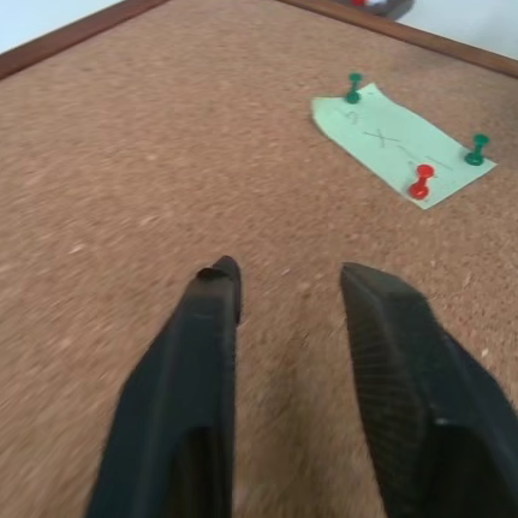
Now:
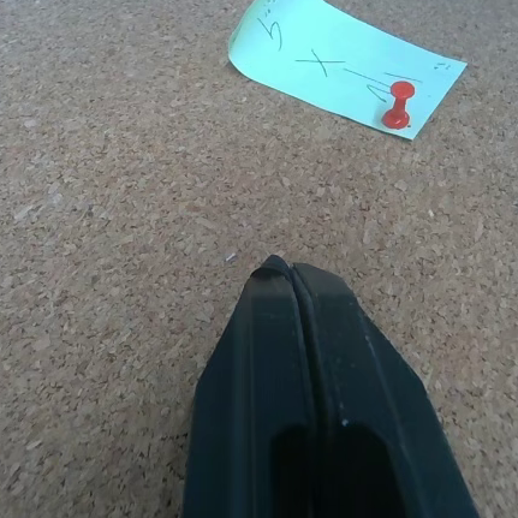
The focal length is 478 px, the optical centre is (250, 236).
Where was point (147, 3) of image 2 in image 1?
[240, 73]
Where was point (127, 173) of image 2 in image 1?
[218, 203]
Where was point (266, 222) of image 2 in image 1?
[313, 252]
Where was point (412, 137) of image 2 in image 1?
[427, 206]
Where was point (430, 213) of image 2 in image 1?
[432, 263]
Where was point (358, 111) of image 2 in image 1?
[393, 180]
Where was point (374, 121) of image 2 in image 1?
[402, 190]
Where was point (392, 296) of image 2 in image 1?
hidden
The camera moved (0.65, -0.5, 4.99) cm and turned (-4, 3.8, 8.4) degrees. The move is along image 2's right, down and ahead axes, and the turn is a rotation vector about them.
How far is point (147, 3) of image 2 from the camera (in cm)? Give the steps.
In image 1: (240, 73)
Lens distortion: small
With the camera's turn undone = (240, 73) rotated by (4, -3.8, -8.4) degrees = (181, 40)
Shift in y = 40 − 3 = 37 px
Pixels from centre = 40 − 236 = -196 px
Depth = (focal length × move down − pixels from centre × move ahead) / shift = (478 × (-0.5) − (-196) × 4.99) / 37 = (-239 − (-978.04)) / 37 = 739.04 / 37 = 20.0 cm
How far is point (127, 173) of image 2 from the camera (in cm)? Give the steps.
In image 1: (218, 203)
Lens distortion: small
With the camera's turn undone = (218, 203) rotated by (4, -3.8, -8.4) degrees = (179, 176)
Shift in x = 179 − 127 = 52 px
Pixels from centre = 179 − 250 = -71 px
Depth = (focal length × move right − pixels from centre × move ahead) / shift = (478 × 0.65 − (-71) × 4.99) / 52 = (310.7 − (-354.29)) / 52 = 664.99 / 52 = 12.8 cm
